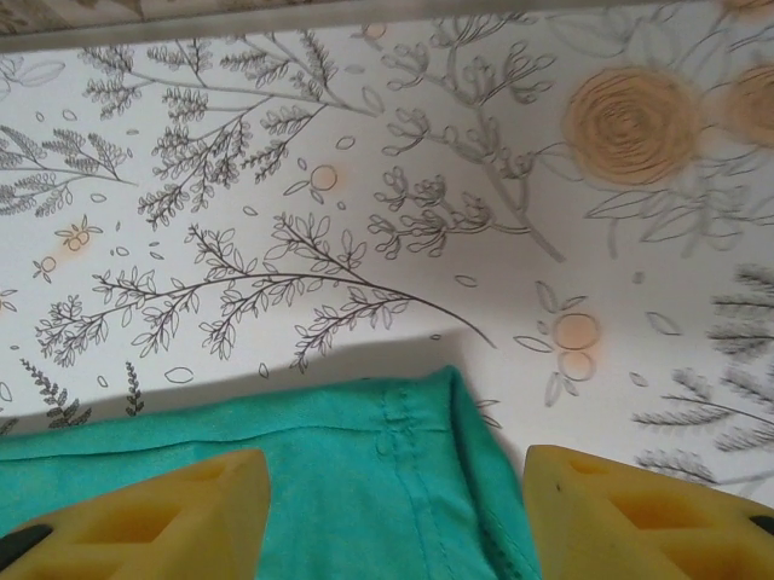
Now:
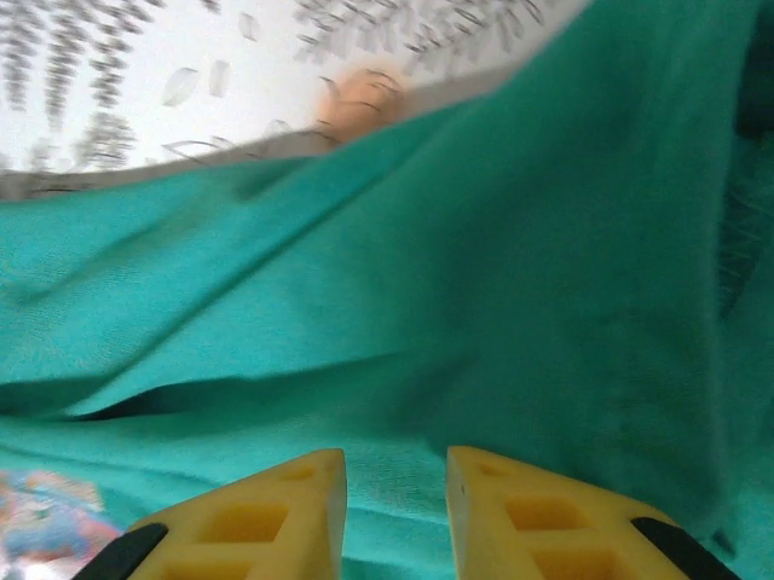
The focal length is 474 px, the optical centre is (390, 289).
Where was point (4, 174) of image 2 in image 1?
out of view
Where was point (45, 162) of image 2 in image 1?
out of view
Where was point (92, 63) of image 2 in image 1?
out of view
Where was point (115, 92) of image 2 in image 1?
out of view
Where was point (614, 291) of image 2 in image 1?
out of view
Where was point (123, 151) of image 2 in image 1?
out of view
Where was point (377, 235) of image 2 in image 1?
out of view
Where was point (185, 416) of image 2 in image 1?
out of view
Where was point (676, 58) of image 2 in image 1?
out of view
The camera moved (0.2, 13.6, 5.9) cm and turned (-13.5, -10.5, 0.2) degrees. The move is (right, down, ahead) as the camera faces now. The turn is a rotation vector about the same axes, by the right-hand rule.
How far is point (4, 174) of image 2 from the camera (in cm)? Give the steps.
Same point in image 1: out of view, so can't triangulate
Depth ≈ 15.7 cm
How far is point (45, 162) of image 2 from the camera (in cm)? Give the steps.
Same point in image 1: out of view, so can't triangulate
Depth ≈ 15.0 cm
